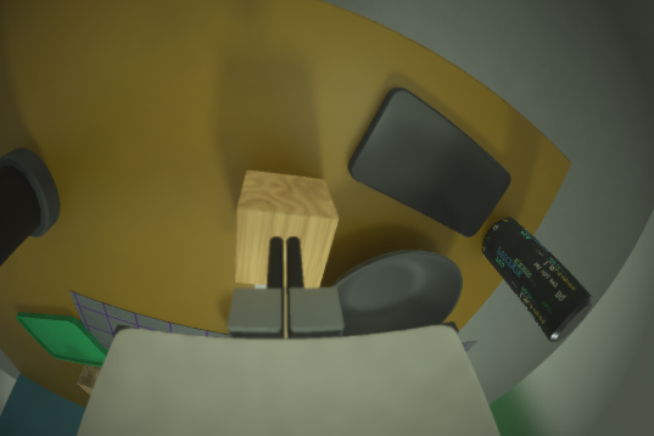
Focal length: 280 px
Measured along the approach axis, the fingertips are short of the cube at x=283, y=217 by 1.9 centimetres.
The three-part move needed to put the fingertips on the bowl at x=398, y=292 is 11.7 centimetres to the right, 12.1 centimetres down and 7.2 centimetres forward.
The gripper is lined up with the phone once it moves 10.9 centimetres to the right and 2.1 centimetres up.
Ignoring sideways offset, the phone is ahead of the fingertips along the approach axis by 7.0 centimetres.
